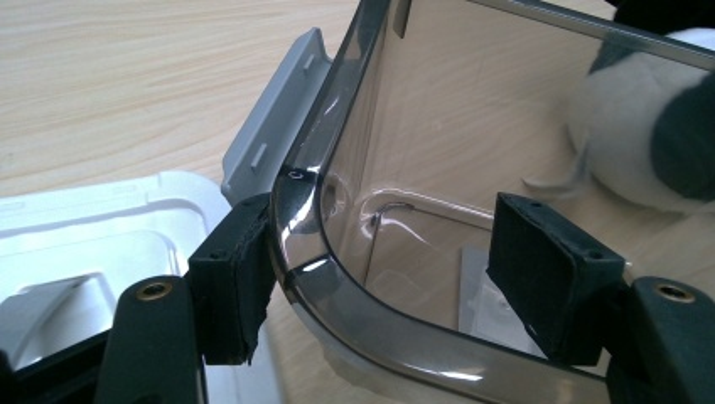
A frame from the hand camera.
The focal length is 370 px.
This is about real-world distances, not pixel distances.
I want to know how far pixel x=179, y=49 is from pixel x=58, y=253. Reply in plain English. They're about 19.2 centimeters apart.
I want to know how far pixel x=117, y=152 is from pixel x=545, y=88. Reply in plain English. They're about 26.5 centimeters apart.
I want to know how far pixel x=444, y=290 is from pixel x=567, y=90. Reply in plain English. They're about 13.5 centimeters apart.
Along the viewing direction, how far away is pixel x=117, y=152? Reply in plain English. Close to 23.3 centimeters.
Estimate how far from the lens pixel x=179, y=49 is. Reply in plain English. 30.1 centimeters.
Camera-to-pixel x=567, y=90 range? Reply in plain English. The camera is 20.6 centimeters from pixel x=567, y=90.
